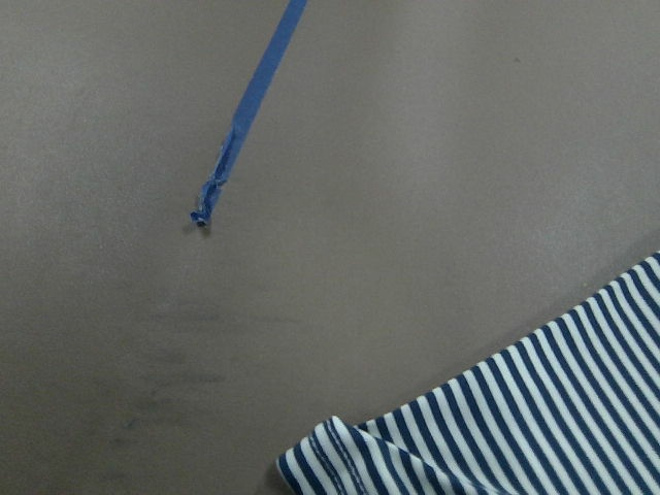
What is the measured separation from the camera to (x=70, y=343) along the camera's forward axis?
0.17m

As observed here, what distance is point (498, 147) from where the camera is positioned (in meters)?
0.22

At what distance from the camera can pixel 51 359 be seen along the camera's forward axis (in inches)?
6.79

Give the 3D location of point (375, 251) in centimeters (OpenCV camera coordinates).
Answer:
(1.9, 0.0, 19.6)

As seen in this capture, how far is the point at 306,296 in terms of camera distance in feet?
0.61

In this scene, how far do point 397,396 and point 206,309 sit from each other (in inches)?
3.05

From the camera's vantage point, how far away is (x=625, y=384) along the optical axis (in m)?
0.17

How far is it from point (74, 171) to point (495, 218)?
0.604 ft

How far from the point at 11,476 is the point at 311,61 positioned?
0.21 metres

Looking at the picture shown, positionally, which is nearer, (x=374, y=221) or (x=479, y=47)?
(x=374, y=221)

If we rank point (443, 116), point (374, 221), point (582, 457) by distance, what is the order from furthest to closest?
point (443, 116) → point (374, 221) → point (582, 457)

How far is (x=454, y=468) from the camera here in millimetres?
157

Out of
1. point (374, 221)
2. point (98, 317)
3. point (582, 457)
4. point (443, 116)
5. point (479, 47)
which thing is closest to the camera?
point (582, 457)

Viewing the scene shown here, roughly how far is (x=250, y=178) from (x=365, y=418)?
11.1 centimetres

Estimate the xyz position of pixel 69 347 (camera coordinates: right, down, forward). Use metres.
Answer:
(-0.095, 0.035, 0.175)

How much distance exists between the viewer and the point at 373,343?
0.18 meters

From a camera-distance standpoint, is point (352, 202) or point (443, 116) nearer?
point (352, 202)

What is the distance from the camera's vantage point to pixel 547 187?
212 mm

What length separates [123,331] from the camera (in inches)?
7.00

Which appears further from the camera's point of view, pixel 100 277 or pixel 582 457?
pixel 100 277

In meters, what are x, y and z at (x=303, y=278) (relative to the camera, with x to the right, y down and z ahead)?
(-0.011, 0.011, 0.189)

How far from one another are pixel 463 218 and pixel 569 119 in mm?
82

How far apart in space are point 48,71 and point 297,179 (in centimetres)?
14.2
